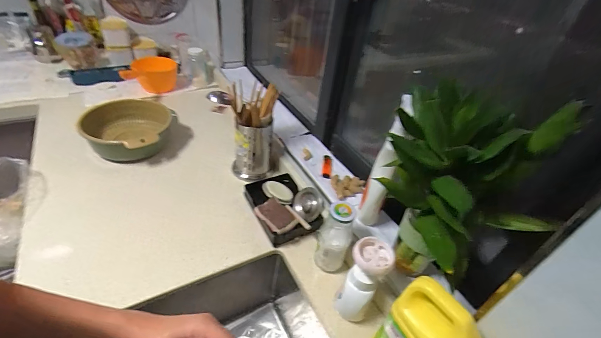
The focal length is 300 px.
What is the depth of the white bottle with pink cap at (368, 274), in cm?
53.2
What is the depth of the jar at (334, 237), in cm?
60.2
